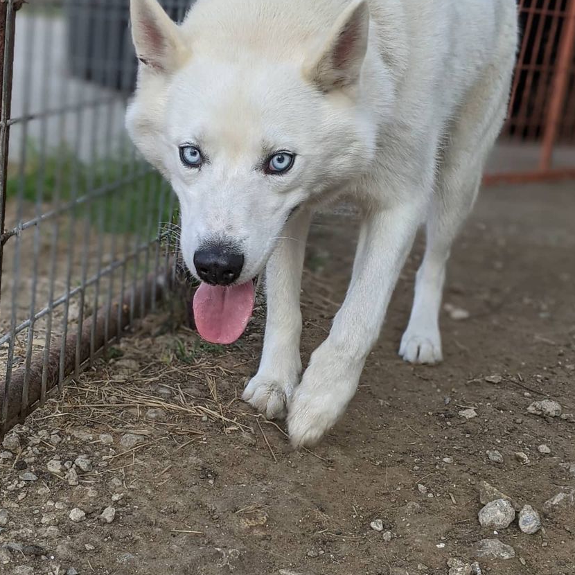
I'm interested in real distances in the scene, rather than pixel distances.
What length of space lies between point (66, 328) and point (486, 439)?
1.31 metres

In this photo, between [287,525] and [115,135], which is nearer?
[287,525]

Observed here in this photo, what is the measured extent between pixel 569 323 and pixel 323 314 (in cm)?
119

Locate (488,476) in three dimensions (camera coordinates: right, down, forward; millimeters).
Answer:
(560, 527, 2572)

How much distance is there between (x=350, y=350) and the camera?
258cm

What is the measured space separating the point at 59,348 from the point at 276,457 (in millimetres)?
757

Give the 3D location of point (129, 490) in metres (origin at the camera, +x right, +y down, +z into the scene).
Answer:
(-0.41, 0.53, 2.42)

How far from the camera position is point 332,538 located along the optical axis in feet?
7.56

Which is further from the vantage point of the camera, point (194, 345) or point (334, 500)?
point (194, 345)

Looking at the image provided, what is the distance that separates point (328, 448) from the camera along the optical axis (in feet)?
8.60

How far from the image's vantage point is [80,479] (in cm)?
245

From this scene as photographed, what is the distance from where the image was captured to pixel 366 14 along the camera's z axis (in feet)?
7.36

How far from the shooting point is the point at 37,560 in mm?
2186

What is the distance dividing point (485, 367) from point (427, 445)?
697mm

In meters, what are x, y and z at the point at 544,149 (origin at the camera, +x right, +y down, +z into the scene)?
(1.85, -0.99, 6.70)

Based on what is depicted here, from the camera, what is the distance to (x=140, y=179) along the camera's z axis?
3574mm

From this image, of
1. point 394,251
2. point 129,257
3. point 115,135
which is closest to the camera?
point 394,251

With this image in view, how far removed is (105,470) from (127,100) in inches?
57.6

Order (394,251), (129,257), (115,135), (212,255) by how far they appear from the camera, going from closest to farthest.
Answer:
1. (212,255)
2. (394,251)
3. (129,257)
4. (115,135)

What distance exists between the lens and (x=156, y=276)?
11.3 ft

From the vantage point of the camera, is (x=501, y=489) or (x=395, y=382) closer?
(x=501, y=489)

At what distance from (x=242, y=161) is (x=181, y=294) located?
1179 mm

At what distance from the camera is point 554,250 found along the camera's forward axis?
5066 mm
